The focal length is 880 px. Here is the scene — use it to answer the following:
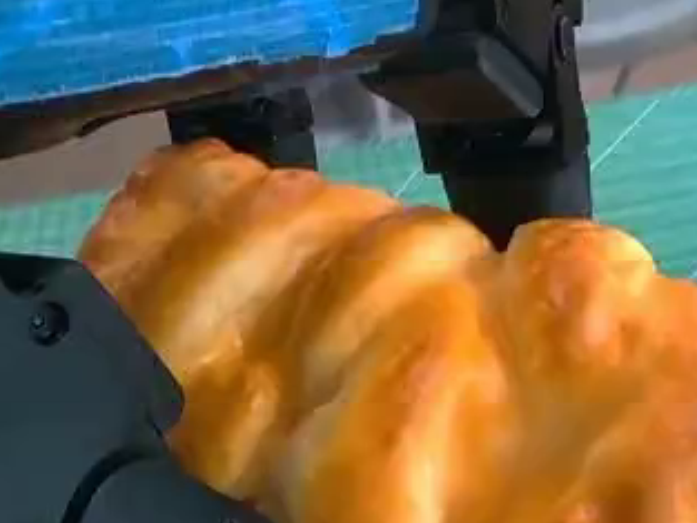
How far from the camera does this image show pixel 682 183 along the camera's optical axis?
402 millimetres

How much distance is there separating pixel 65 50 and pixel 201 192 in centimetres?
6.0

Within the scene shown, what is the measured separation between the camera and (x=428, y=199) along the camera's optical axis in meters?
0.413

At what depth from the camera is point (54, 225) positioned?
16.72 inches

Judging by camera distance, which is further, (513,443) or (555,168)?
(555,168)

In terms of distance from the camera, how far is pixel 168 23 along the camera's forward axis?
0.067 metres

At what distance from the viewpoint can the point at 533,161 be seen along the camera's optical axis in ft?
0.424

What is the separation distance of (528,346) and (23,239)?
355mm

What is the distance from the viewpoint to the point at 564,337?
0.108 meters

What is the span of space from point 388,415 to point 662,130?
378 millimetres

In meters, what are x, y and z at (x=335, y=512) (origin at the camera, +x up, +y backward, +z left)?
(-0.029, -0.105, 0.001)

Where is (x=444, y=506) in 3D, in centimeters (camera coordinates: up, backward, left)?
(-2.9, -10.6, -1.2)

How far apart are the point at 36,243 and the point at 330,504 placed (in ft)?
1.119

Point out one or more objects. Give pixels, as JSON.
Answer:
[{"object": "bread roll", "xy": [444, 423]}]

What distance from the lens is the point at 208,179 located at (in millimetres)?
123

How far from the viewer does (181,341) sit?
11.1cm
